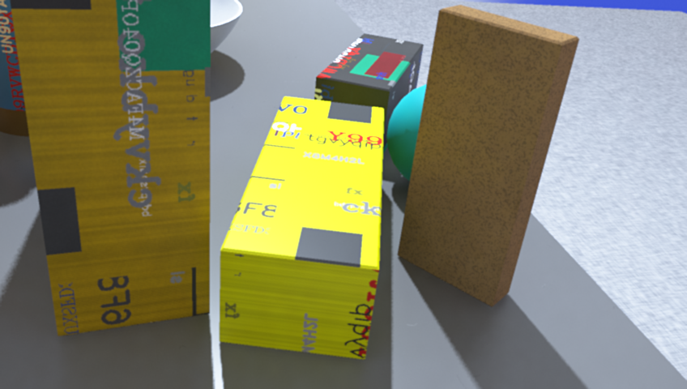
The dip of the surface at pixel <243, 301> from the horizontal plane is 90 deg.
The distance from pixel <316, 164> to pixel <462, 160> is 61 mm.
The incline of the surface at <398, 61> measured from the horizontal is 0 deg.
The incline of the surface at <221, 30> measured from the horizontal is 66 deg.
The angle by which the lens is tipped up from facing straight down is 61 deg.
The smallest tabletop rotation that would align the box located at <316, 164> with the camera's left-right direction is 86 deg.
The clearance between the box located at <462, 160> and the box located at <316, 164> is 12 mm.
